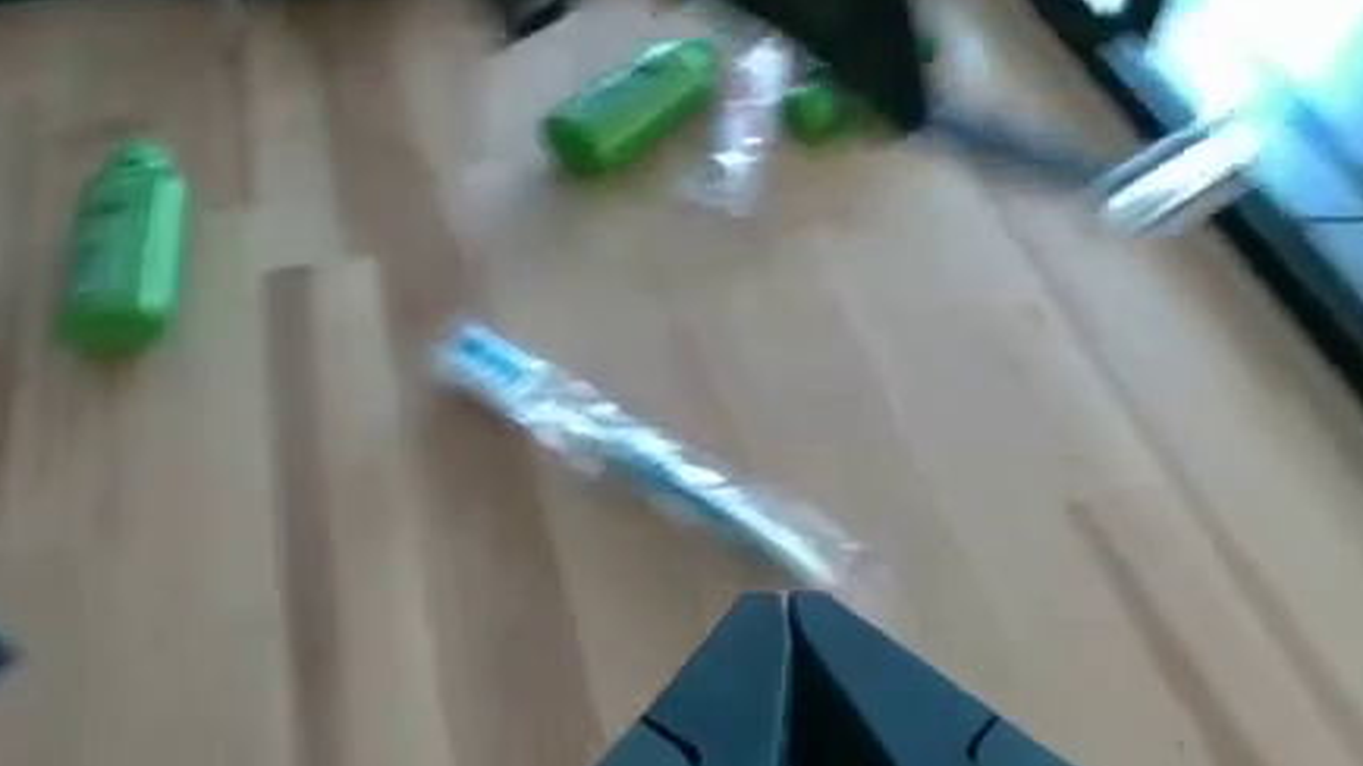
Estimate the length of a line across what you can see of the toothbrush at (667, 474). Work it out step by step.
Actual span ~ 16.9 cm
Opposite edges: (441, 345), (848, 577)
Span in the image = sqrt((848 - 441)**2 + (577 - 345)**2) = 468 px
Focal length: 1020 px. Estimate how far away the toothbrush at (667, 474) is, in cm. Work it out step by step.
Depth = focal length * actual span / span in the image = 1020 * 16.9 / 468 = 36.8 cm
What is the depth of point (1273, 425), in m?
0.39
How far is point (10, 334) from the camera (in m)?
0.38
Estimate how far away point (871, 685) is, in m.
0.08
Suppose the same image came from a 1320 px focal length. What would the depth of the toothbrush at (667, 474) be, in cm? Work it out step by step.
Depth = focal length * actual span / span in the image = 1320 * 16.9 / 468 = 47.7 cm
